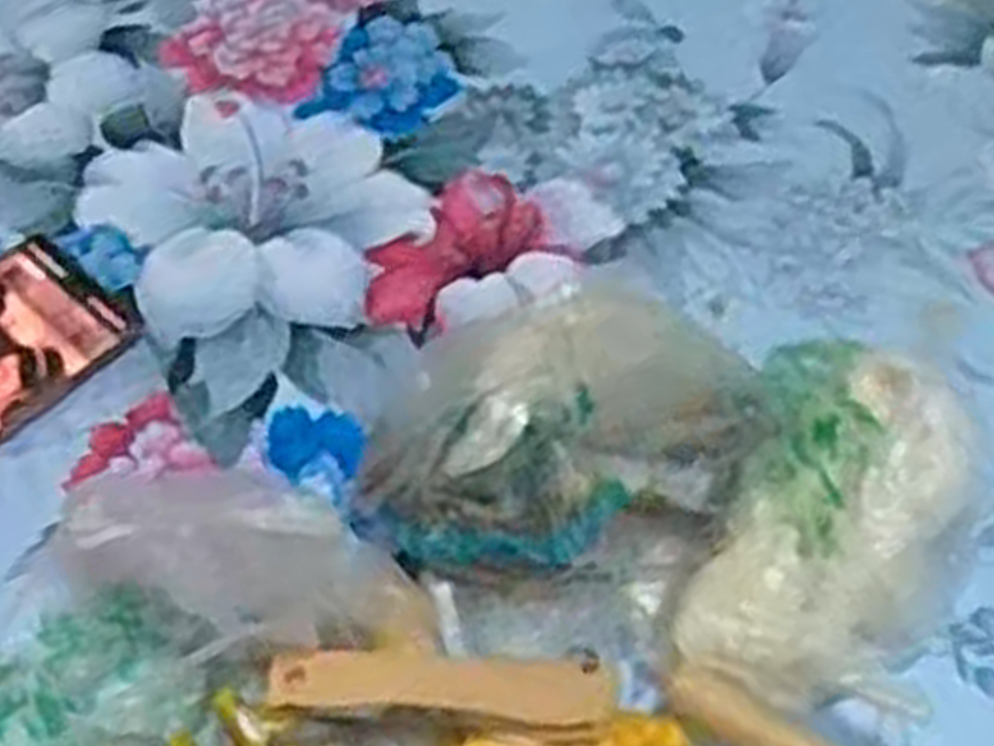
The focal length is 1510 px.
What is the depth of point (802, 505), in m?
0.519
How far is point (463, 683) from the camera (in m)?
0.518
